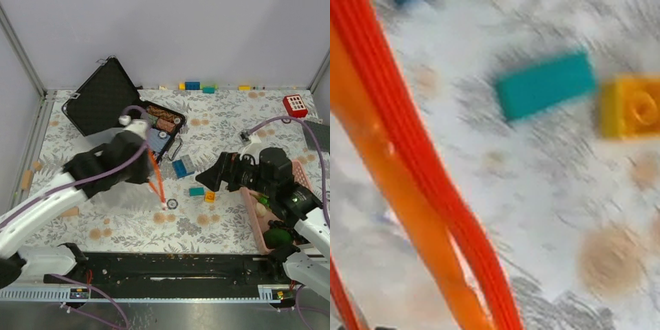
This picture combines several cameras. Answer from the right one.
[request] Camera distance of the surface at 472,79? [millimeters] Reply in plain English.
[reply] 391 mm.
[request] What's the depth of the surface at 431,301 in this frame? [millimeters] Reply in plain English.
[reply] About 377 mm from the camera.
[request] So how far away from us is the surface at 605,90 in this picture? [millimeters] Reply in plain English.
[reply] 404 mm or so.
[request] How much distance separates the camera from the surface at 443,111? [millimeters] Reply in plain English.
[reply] The camera is 383 mm from the surface at 443,111.
